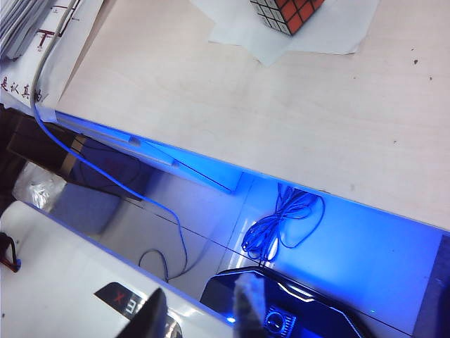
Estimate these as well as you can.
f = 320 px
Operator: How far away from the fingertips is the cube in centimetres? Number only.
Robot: 34.3
